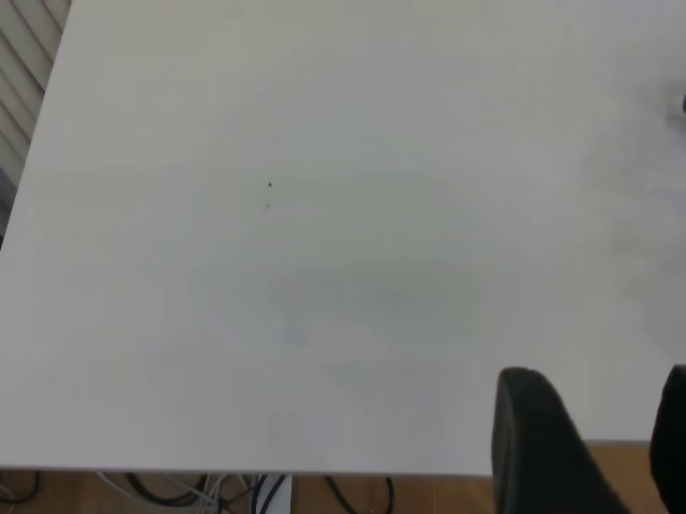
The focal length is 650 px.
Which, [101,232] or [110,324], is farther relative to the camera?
[101,232]

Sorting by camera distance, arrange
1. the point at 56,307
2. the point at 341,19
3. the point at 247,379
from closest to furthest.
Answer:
the point at 247,379 < the point at 56,307 < the point at 341,19

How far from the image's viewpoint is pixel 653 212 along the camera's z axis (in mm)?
535

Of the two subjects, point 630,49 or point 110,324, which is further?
point 630,49

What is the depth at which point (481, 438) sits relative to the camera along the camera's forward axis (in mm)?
465

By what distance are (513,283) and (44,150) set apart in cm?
43.6

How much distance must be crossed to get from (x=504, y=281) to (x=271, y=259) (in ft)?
0.618

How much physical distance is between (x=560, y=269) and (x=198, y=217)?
11.86 inches

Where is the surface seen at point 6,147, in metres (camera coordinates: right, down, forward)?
(-0.429, -0.148, 0.829)

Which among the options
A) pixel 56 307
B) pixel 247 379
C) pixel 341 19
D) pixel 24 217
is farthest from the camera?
pixel 341 19

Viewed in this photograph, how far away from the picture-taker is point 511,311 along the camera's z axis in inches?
19.91

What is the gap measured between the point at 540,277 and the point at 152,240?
0.320 metres

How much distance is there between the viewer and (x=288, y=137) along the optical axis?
23.39 inches

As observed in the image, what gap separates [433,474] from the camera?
1.505 ft

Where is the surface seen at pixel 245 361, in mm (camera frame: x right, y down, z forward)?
(-80, 74, 504)

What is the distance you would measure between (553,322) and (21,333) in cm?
41.6

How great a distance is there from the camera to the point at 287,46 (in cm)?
64.3

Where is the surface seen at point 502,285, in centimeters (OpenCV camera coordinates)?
(11.9, 1.6, 51.6)

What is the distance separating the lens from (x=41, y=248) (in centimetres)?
56.1

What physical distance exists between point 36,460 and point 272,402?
0.574ft

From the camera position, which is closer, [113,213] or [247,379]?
[247,379]

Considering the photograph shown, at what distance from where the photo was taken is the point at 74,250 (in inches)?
21.99

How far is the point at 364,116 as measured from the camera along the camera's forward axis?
0.599 meters
